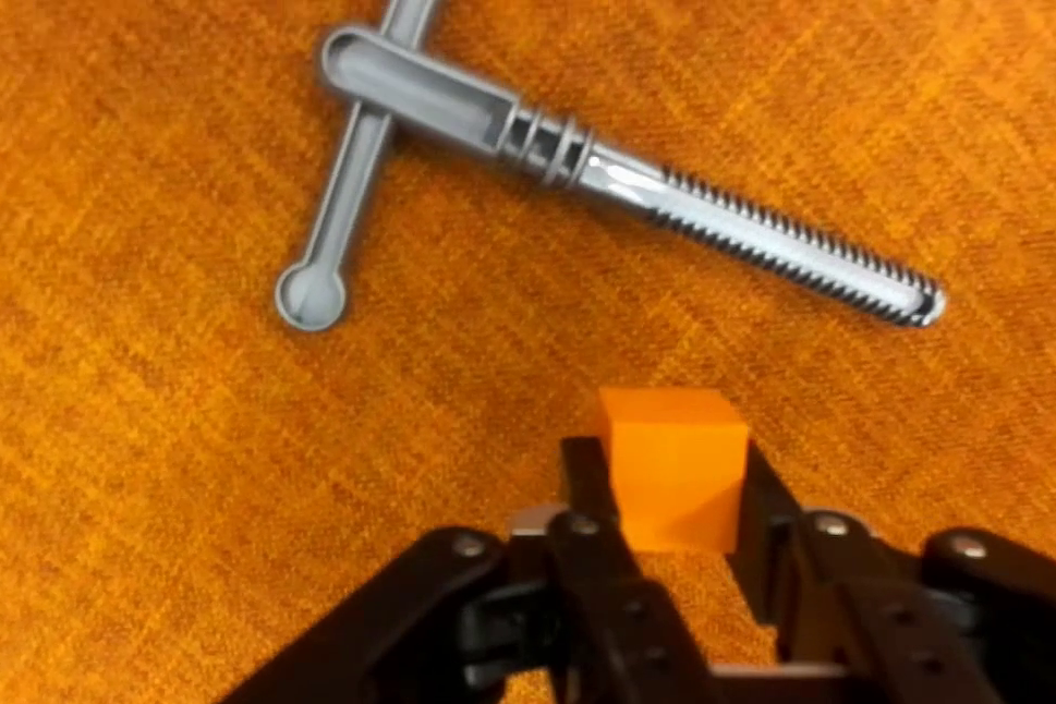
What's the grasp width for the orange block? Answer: 2.6 centimeters
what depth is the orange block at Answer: 14.9 centimeters
